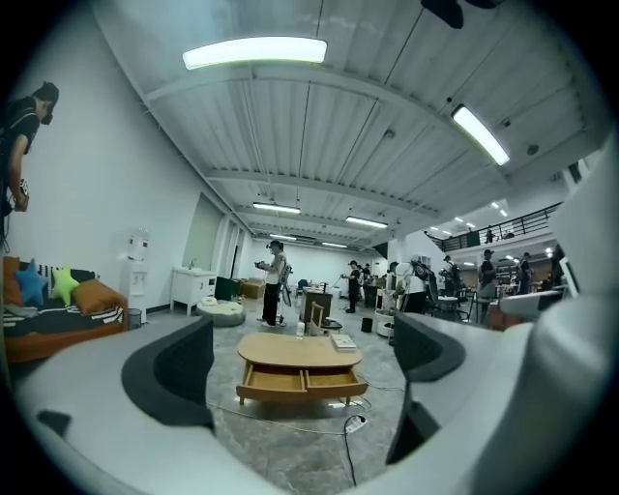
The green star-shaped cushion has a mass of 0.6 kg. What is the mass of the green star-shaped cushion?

0.6 kg

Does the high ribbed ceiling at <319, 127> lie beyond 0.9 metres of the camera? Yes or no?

Yes.

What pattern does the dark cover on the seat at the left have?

Striped

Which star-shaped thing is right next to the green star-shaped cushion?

A blue star-shaped cushion is next to it.

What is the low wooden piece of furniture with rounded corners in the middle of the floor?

It is a coffee table.

